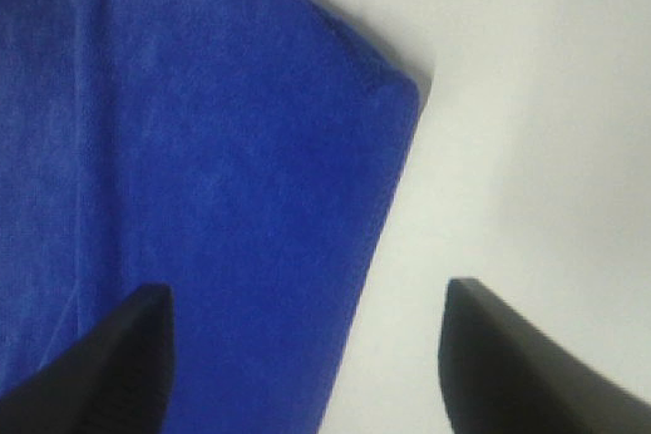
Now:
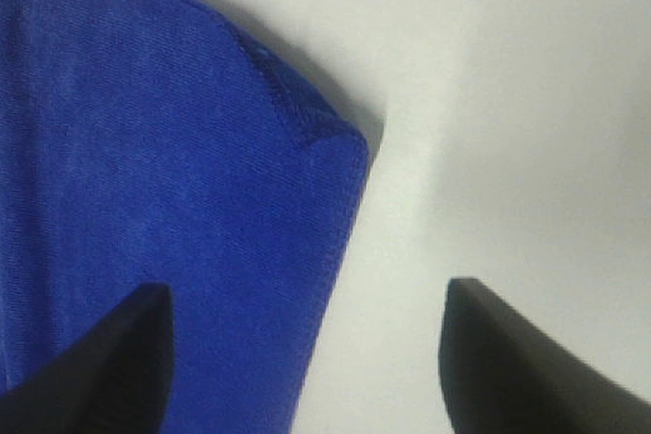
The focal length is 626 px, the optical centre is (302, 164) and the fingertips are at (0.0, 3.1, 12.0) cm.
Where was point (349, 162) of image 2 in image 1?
[401, 111]
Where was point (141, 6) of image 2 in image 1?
out of view
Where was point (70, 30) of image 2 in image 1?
[154, 10]
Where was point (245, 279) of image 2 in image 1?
[304, 221]
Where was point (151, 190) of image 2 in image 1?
[221, 147]
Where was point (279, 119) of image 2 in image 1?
[341, 78]
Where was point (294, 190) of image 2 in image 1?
[352, 138]
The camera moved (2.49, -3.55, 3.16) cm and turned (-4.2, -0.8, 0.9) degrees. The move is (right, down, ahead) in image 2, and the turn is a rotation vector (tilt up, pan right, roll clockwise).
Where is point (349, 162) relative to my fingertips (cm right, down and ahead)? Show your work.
Match in image 1: (401, 111)
Lens distortion: small
With the camera's turn undone = (401, 111) rotated by (4.2, 0.8, -0.9) degrees = (410, 63)
Shift in y = 63 - 162 = -99 px
Pixels from centre = 63 - 164 = -101 px
Depth = (focal length × move down - pixels from centre × move ahead) / shift = (626 × (-3.55) - (-101) × 3.16) / (-99) = (-2222.3 - (-319.16)) / (-99) = -1903.14 / (-99) = 19.2 cm
Right of the camera = (x - centre x) × depth / focal length = (349 - 302) × 19.2 / 626 = 1.4 cm
Down from the camera = (y - centre y) × depth / focal length = (162 - 164) × 19.2 / 626 = -0.1 cm
Offset = (right, down, depth) - fingertips = (1.4, -0.1, 19.2) - (0.0, 3.1, 12.0) = (1.4, -3.2, 7.2) cm
If I closed now, would that point be between the fingertips? no
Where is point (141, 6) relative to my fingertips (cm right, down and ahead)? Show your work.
Match in image 1: out of view, so can't triangulate
Estimated depth ≈ 22.1 cm
Right of the camera = (x - centre x) × depth / focal length = (141 - 302) × 22.1 / 626 = -5.7 cm
Down from the camera = (y - centre y) × depth / focal length = (6 - 164) × 22.1 / 626 = -5.6 cm
Offset = (right, down, depth) - fingertips = (-5.7, -5.6, 22.1) - (0.0, 3.1, 12.0) = (-5.7, -8.7, 10.1) cm
If I closed now, would that point be between the fingertips? no
